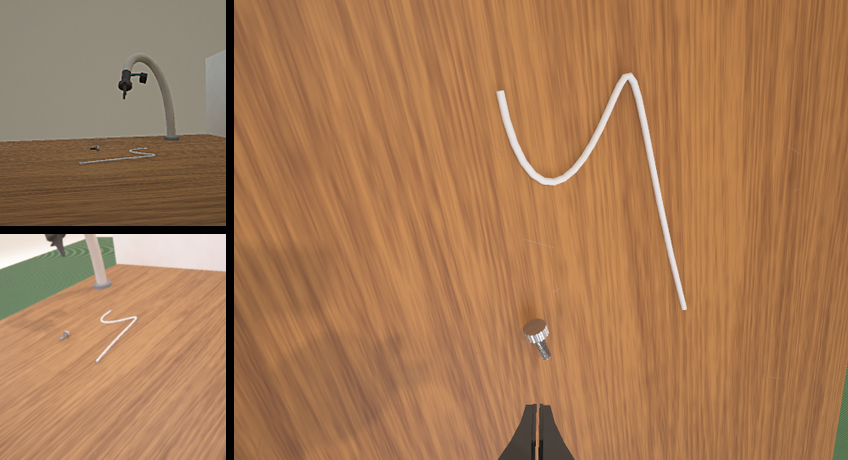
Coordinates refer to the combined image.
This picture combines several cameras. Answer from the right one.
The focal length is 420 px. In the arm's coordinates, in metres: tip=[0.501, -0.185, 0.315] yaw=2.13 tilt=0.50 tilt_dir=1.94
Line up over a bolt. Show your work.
Bolt: at (538, 336)
Going straight down, the gripper lands at: (402, 224)
Gap right in the picture ≈ 0.112 m
Gap up in the picture ≈ -0.117 m
Picture right, in the arm's axes = (cos(yaw), sin(yaw)) = (cos(2.13), sin(2.13)) = (-0.531, 0.848)
Picture up, in the arm's axes = (-sin(yaw), cos(yaw)) = (-0.848, -0.531)
Move = gap right × picture right + gap up × picture up = 0.112 × (-0.531, 0.848) + (-0.117) × (-0.848, -0.531) = (0.040, 0.157) m
Target = tip + move = (0.501, -0.185) + (0.040, 0.157) = (0.541, -0.028) m
Length of the move = √(0.040² + 0.157²) = 0.162 m
Lined up already (within 0.02 m)? 0.162 ≥ 0.02, so no
